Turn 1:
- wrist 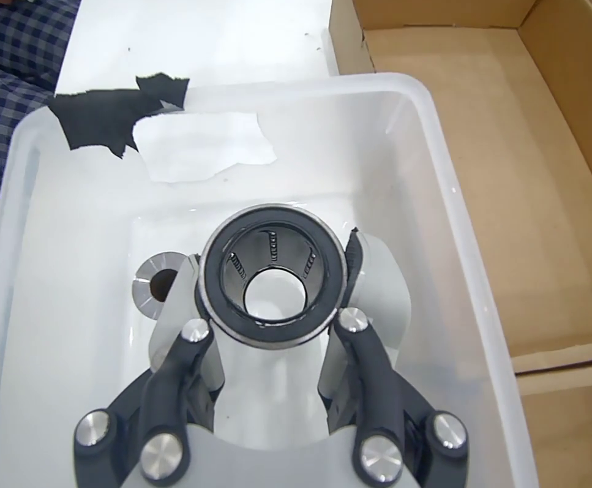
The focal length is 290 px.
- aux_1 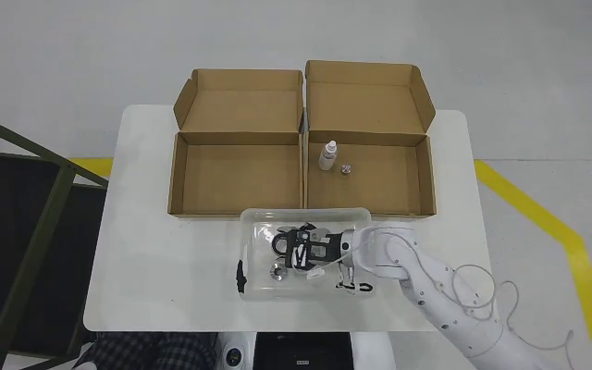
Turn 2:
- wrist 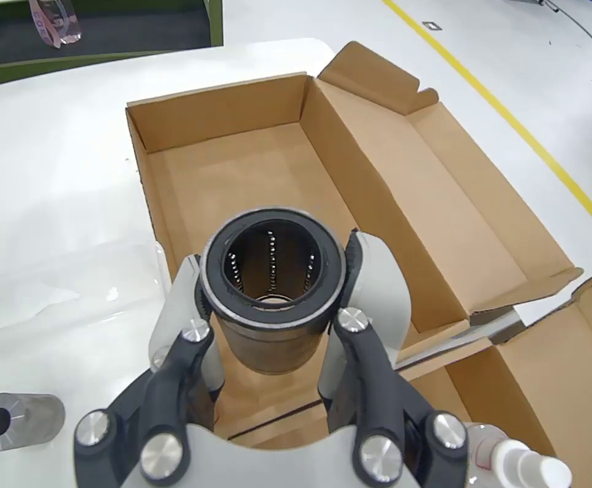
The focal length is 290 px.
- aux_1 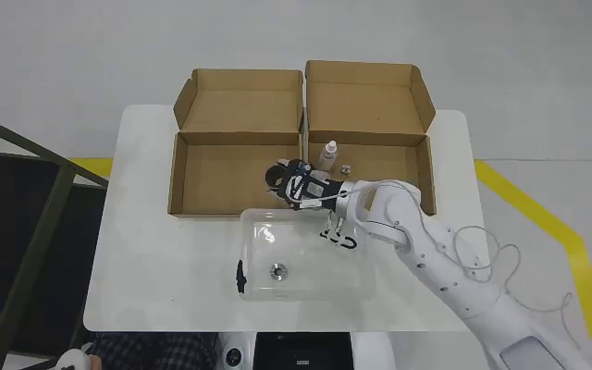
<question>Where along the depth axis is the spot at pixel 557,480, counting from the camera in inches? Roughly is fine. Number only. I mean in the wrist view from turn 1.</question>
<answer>6</answer>
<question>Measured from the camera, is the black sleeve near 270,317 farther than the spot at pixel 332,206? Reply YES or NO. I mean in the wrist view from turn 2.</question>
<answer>NO</answer>
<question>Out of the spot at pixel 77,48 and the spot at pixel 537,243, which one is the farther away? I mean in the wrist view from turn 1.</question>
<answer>spot at pixel 77,48</answer>
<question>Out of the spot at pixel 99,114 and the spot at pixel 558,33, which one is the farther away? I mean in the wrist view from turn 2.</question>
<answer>spot at pixel 558,33</answer>
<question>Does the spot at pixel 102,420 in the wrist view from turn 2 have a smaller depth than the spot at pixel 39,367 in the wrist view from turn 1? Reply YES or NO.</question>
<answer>YES</answer>
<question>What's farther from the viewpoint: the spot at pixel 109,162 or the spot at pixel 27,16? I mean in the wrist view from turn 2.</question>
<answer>spot at pixel 27,16</answer>
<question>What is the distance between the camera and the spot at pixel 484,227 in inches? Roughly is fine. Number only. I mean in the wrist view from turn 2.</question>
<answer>15</answer>
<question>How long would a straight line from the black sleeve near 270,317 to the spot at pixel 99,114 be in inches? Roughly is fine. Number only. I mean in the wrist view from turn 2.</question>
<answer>16</answer>
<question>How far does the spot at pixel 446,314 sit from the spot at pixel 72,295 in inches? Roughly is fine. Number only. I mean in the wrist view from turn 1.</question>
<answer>8</answer>
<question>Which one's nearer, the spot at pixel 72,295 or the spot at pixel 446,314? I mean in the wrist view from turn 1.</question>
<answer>spot at pixel 446,314</answer>
